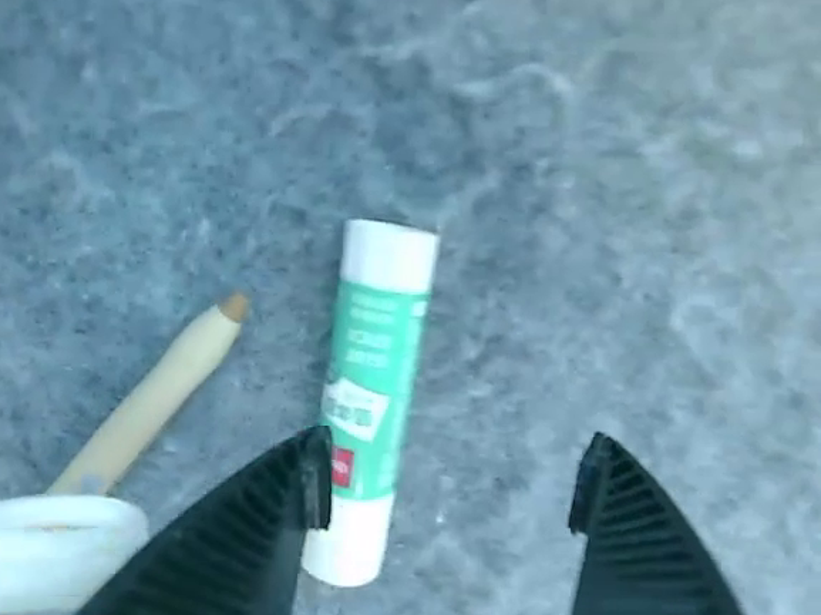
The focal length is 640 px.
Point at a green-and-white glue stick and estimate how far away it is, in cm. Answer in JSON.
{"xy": [373, 380], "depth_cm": 13.4}
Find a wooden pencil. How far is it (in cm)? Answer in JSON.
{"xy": [154, 395], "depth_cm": 14.6}
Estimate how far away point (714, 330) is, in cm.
14.7
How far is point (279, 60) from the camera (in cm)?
13.7
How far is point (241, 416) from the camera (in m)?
0.155
